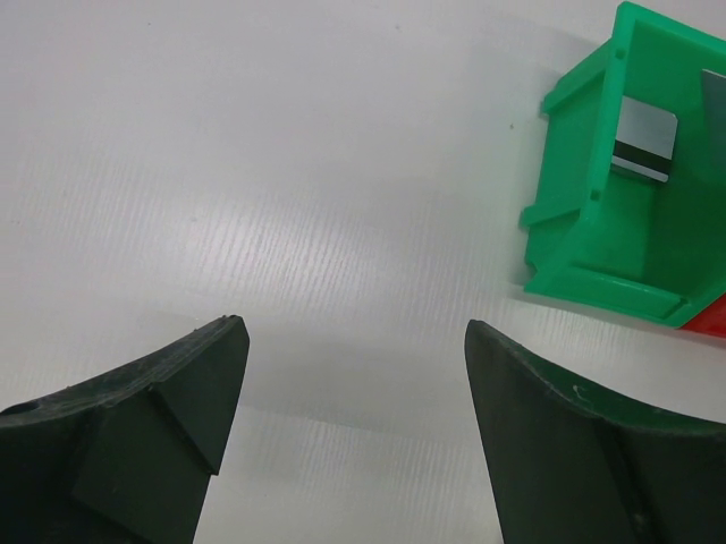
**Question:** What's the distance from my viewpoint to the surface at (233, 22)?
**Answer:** It's roughly 29.9cm from the lens.

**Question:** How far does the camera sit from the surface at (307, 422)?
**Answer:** I'd say 28.9cm.

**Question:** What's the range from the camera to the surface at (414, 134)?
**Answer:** That's 31.6cm.

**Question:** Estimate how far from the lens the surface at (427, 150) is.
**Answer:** I'd say 31.7cm.

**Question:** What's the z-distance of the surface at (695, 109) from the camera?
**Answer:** Estimated at 32.2cm.

